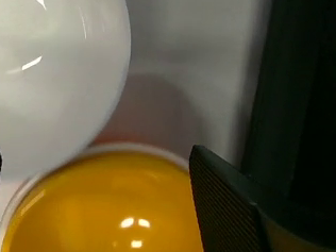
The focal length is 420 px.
Q1. Estimate the distance between the camera and the orange bowl seen at (106,243). [centimetres]
A1. 24.4

Q2. Compute the depth of point (85,41) in camera coordinates. [centimetres]
A2. 22.0

Q3. please estimate depth for point (157,213)
[centimetres]
A3. 23.4

Q4. I need to know which is nearer the camera, point (40,158) or point (211,114).
A4. point (40,158)

Q5. Point (12,65) or point (329,87), which one's closer?
A5. point (329,87)

